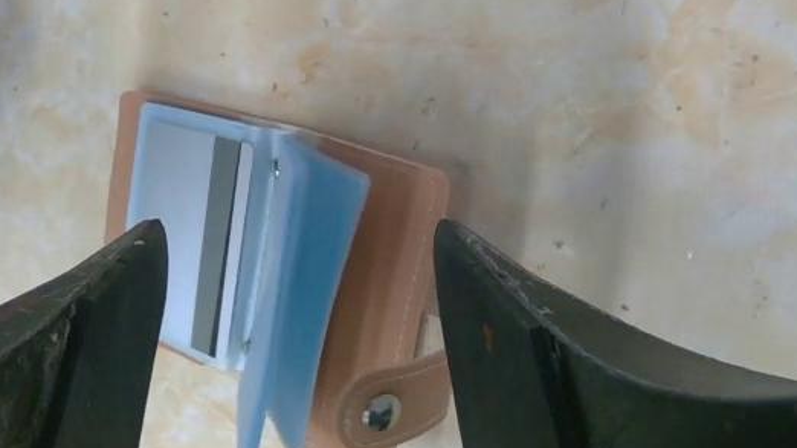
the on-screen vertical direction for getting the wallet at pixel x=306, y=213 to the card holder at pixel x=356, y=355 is down
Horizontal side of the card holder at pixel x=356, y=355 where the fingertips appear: left
